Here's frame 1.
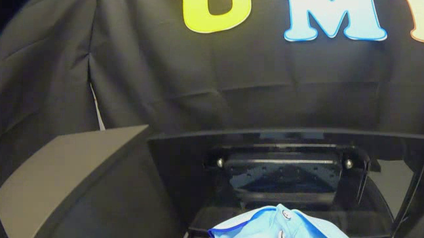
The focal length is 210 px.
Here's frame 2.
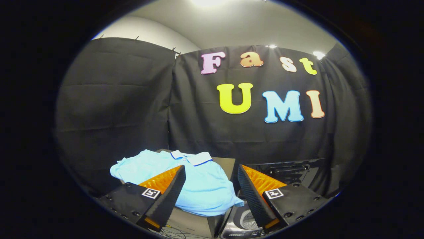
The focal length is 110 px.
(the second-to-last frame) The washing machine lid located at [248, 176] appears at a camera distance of 10.4 in.
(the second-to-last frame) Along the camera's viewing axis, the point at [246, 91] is 31.8 in out.
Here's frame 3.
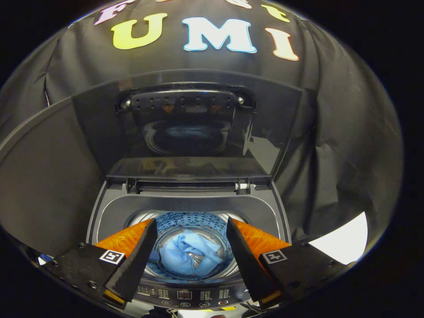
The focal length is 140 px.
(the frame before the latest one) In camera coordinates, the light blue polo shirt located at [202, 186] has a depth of 8.3 in.
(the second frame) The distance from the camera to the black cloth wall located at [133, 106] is 25.9 in.
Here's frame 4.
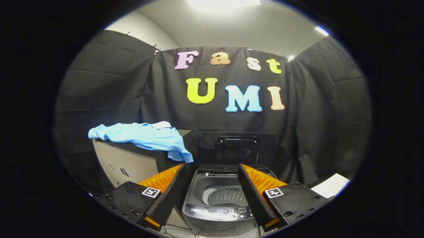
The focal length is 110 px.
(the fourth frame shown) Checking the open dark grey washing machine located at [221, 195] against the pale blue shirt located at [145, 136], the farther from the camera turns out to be the open dark grey washing machine.
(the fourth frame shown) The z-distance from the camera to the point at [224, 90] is 40.5 in.
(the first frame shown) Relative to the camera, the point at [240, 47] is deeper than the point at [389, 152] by 23.0 in.
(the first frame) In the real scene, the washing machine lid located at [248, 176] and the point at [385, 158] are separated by 7.0 in, point to point.
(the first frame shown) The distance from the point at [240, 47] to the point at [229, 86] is 7.1 in.
